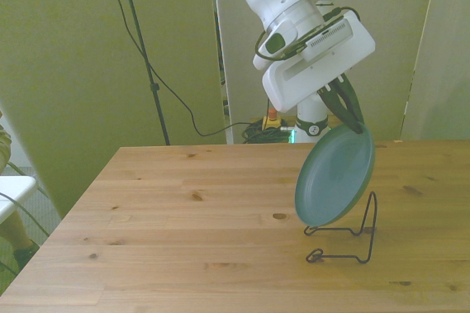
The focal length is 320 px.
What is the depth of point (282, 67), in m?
0.50
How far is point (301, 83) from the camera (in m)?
0.51
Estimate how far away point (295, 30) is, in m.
0.48
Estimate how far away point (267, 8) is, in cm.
48.9
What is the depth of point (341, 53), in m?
0.52
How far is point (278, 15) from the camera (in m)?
0.49
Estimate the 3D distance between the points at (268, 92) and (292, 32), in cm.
9.5
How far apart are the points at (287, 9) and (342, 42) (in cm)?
10.6
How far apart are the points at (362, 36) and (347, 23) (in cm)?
3.3
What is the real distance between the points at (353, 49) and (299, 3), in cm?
11.6
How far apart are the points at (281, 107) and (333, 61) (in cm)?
11.4
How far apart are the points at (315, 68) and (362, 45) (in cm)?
9.0
